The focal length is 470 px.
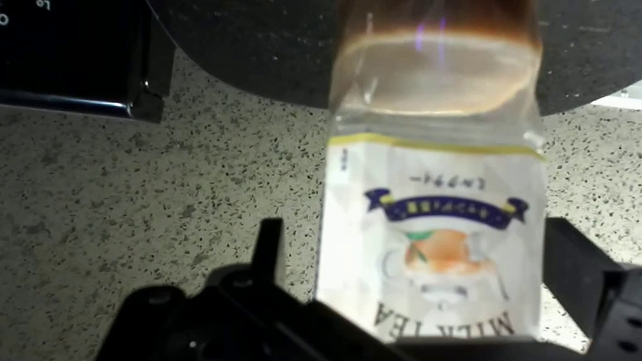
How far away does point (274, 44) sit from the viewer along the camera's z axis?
247 millimetres

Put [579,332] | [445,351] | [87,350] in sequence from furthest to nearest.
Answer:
[579,332] > [87,350] > [445,351]

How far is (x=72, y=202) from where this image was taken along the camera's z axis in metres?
0.342

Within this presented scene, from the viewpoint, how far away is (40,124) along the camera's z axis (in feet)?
1.140

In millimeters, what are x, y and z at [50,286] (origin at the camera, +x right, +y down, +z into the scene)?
(-192, 76, 333)

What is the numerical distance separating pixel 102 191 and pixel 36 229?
5.2cm

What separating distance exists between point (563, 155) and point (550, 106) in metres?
0.135

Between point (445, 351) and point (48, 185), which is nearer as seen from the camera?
point (445, 351)

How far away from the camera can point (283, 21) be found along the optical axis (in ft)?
0.737

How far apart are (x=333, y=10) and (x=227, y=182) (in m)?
0.181

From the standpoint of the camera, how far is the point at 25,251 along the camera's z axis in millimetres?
335

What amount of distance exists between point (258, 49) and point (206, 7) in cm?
4.0

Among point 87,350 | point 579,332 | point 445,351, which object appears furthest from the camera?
point 579,332

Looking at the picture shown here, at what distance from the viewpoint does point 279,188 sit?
0.357m

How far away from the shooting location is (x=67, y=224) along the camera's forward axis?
0.340 meters

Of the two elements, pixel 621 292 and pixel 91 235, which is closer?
pixel 621 292

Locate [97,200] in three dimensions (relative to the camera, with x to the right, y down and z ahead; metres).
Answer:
(-0.163, 0.015, 0.344)

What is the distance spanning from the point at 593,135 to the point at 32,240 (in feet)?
1.466

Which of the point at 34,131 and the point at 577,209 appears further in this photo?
the point at 577,209

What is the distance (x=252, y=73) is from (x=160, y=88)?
0.055 m

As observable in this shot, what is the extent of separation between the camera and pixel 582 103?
0.267 meters

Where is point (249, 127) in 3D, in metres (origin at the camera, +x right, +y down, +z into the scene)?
(-0.055, -0.041, 0.362)

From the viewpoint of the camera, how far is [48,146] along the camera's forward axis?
346 millimetres
